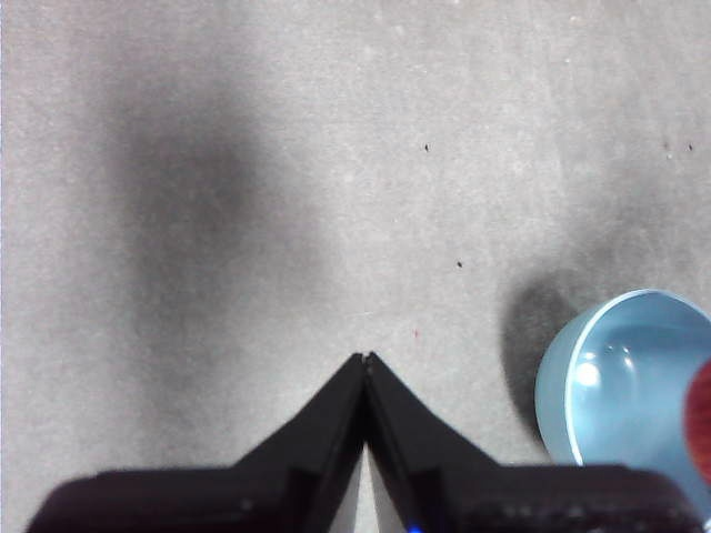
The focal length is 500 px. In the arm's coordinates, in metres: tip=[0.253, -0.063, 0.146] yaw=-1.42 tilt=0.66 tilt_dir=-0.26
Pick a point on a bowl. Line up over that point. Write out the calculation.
Bowl: at (622, 379)
Where the gripper would land: (285, 391)
Offset right in the picture: about 0.207 m
Offset up in the picture: about 0.006 m
Picture right, in the arm's axes = (cos(yaw), sin(yaw)) = (cos(-1.42), sin(-1.42)) = (0.150, -0.989)
Picture up, in the arm's axes = (-sin(yaw), cos(yaw)) = (0.989, 0.150)
Move = offset right * picture right + offset up * picture up = 0.207 * (0.150, -0.989) + 0.006 * (0.989, 0.150) = (0.037, -0.204) m
Goal = tip + move = (0.253, -0.063) + (0.037, -0.204) = (0.290, -0.267) m
Distance to move = sqrt(0.037^2 + (-0.204)^2) = 0.207 m
Lined up before moving (within 0.02 m)? 0.207 >= 0.02, so no
